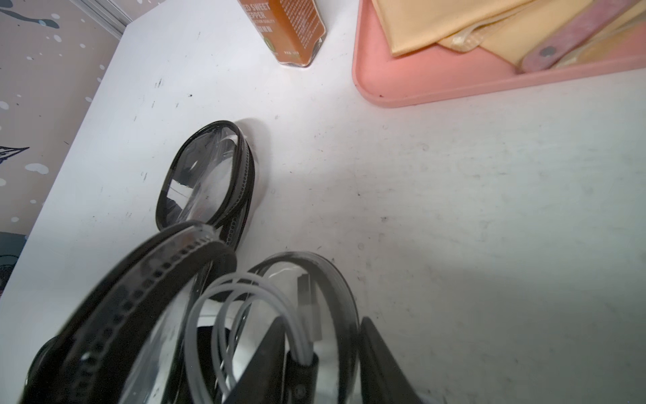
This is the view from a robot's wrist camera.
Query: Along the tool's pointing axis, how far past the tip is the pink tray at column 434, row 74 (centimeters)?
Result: 11.0 cm.
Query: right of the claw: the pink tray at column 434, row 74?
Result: Yes.
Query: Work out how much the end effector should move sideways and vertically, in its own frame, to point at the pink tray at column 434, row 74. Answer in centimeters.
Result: Right by 7.5 cm; up by 9.0 cm.
